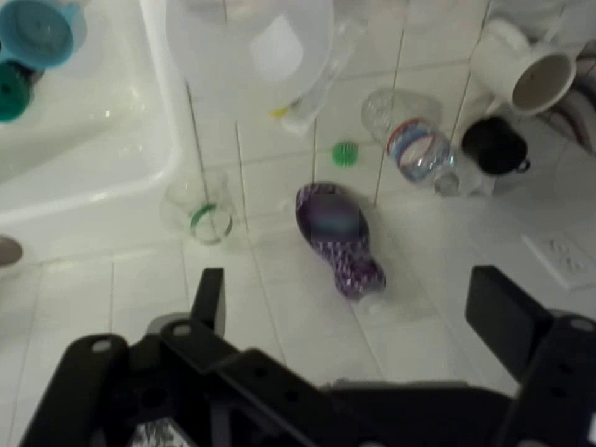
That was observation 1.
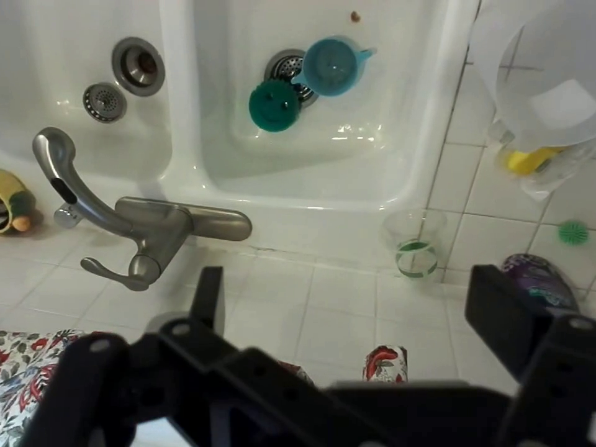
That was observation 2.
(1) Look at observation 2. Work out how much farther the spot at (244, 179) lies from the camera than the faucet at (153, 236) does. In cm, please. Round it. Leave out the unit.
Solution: 11
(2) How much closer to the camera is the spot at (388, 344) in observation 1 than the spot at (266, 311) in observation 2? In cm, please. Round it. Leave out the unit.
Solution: 11
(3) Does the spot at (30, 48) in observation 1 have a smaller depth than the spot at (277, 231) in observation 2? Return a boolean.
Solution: true
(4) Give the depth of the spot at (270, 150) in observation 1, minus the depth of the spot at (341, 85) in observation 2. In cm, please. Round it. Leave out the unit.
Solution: -13
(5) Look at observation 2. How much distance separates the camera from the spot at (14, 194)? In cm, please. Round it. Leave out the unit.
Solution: 79
